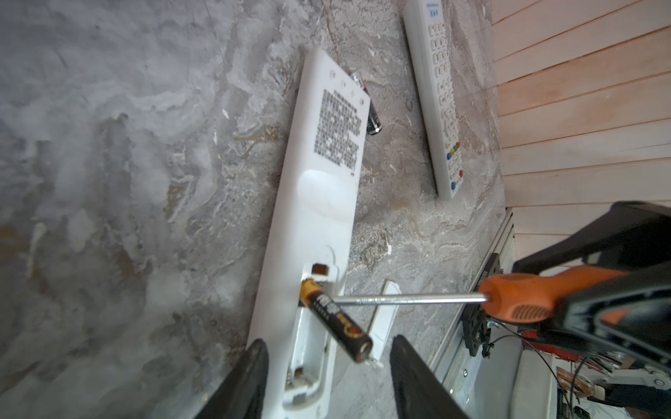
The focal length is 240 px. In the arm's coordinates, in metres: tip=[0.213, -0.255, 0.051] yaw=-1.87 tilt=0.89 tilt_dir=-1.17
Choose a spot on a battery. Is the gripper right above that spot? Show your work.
Battery: at (346, 330)
Going straight down, the gripper lands at: (295, 336)
Offset right in the image: about 0.000 m
Offset up in the image: about 0.010 m
Image right, in the arm's axes = (cos(yaw), sin(yaw)) = (cos(-1.87), sin(-1.87)) = (-0.295, -0.956)
Image up, in the arm's axes = (-sin(yaw), cos(yaw)) = (0.956, -0.295)
Move = offset right * image right + offset up * image up = 0.000 * (-0.295, -0.956) + 0.010 * (0.956, -0.295) = (0.010, -0.003) m
Goal = tip + move = (0.213, -0.255) + (0.010, -0.003) = (0.223, -0.258) m
Distance to move = sqrt(0.010^2 + (-0.003)^2) = 0.010 m
Lined up (within 0.02 m)? 0.010 < 0.02, so yes
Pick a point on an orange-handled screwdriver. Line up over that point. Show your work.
Orange-handled screwdriver: at (516, 297)
Going straight down, the gripper lands at: (295, 336)
Offset right in the image: about 0.080 m
Offset up in the image: about 0.014 m
Image right, in the arm's axes = (cos(yaw), sin(yaw)) = (cos(-1.87), sin(-1.87)) = (-0.295, -0.956)
Image up, in the arm's axes = (-sin(yaw), cos(yaw)) = (0.956, -0.295)
Move = offset right * image right + offset up * image up = 0.080 * (-0.295, -0.956) + 0.014 * (0.956, -0.295) = (-0.010, -0.081) m
Goal = tip + move = (0.213, -0.255) + (-0.010, -0.081) = (0.203, -0.336) m
Distance to move = sqrt((-0.010)^2 + (-0.081)^2) = 0.082 m
Lined up before moving (within 0.02 m)? 0.082 >= 0.02, so no
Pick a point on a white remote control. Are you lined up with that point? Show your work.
White remote control: at (430, 13)
Going straight down, the gripper lands at: (295, 336)
Offset right in the image: about 0.133 m
Offset up in the image: about 0.221 m
Image right, in the arm's axes = (cos(yaw), sin(yaw)) = (cos(-1.87), sin(-1.87)) = (-0.295, -0.956)
Image up, in the arm's axes = (-sin(yaw), cos(yaw)) = (0.956, -0.295)
Move = offset right * image right + offset up * image up = 0.133 * (-0.295, -0.956) + 0.221 * (0.956, -0.295) = (0.172, -0.192) m
Goal = tip + move = (0.213, -0.255) + (0.172, -0.192) = (0.385, -0.447) m
Distance to move = sqrt(0.172^2 + (-0.192)^2) = 0.258 m
Lined up (within 0.02 m)? 0.258 >= 0.02, so no
